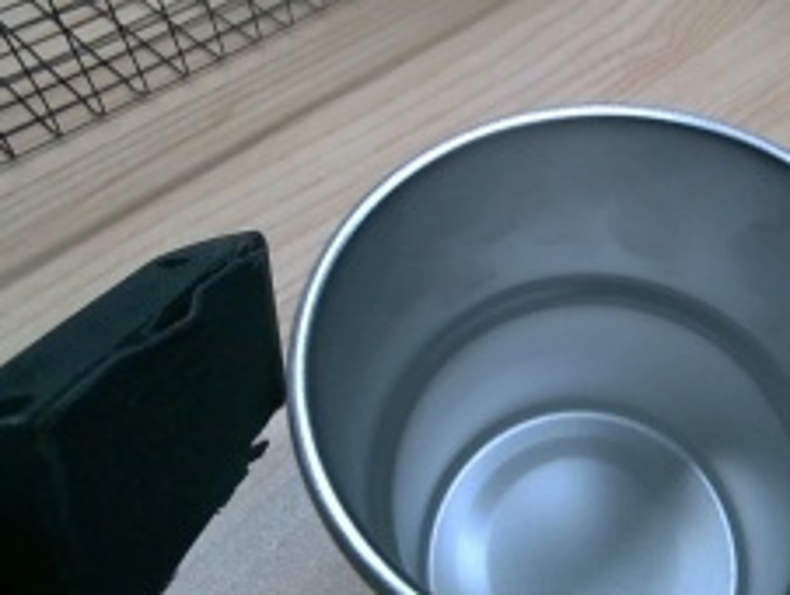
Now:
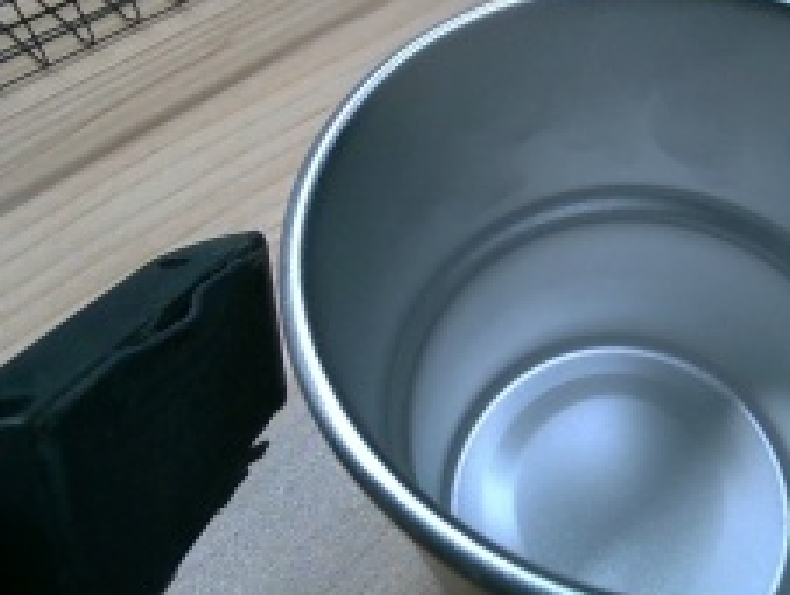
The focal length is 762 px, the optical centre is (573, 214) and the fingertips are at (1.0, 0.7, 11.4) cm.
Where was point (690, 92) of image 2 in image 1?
[643, 199]
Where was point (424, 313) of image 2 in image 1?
[407, 390]
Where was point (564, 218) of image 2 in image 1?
[534, 301]
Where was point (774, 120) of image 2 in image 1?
[713, 226]
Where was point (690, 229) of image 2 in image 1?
[645, 311]
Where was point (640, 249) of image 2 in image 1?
[602, 327]
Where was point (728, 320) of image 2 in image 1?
[681, 390]
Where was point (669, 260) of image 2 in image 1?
[627, 337]
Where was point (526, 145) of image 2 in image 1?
[499, 242]
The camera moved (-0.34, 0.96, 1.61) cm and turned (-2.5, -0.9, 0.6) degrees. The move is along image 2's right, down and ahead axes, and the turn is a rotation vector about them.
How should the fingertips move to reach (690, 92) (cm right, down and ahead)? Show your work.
In image 1: (643, 199)
Lens distortion: small
Corrected for the turn = (643, 199) rotated by (2.5, 0.9, -0.6) degrees = (655, 165)
Shift in y = 165 - 92 = 73 px
Pixels from centre = 165 - 214 = -49 px
Depth = (focal length * move down - pixels from centre * move ahead) / shift = (762 * 0.96 - (-49) * 1.61) / 73 = (731.52 - (-78.89)) / 73 = 810.41 / 73 = 11.1 cm
Right of the camera = (x - centre x) * depth / focal length = (690 - 573) * 11.1 / 762 = 1.7 cm
Down from the camera = (y - centre y) * depth / focal length = (92 - 214) * 11.1 / 762 = -1.8 cm
From the fingertips = (right, down, depth) - fingertips = (1.7, -1.8, 11.1) - (1.0, 0.7, 11.4) = (0.7, -2.5, -0.3) cm
Between the fingers? no
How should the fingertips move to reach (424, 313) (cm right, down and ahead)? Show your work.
In image 1: (407, 390)
Lens distortion: small
Corrected for the turn = (407, 390) rotated by (2.5, 0.9, -0.6) degrees = (423, 356)
Shift in y = 356 - 313 = 43 px
Pixels from centre = 356 - 214 = 142 px
Depth = (focal length * move down - pixels from centre * move ahead) / shift = (762 * 0.96 - 142 * 1.61) / 43 = (731.52 - 228.62) / 43 = 502.9 / 43 = 11.7 cm
Right of the camera = (x - centre x) * depth / focal length = (424 - 573) * 11.7 / 762 = -2.3 cm
Down from the camera = (y - centre y) * depth / focal length = (313 - 214) * 11.7 / 762 = 1.5 cm
From the fingertips = (right, down, depth) - fingertips = (-2.3, 1.5, 11.7) - (1.0, 0.7, 11.4) = (-3.3, 0.8, 0.3) cm
Between the fingers? maybe
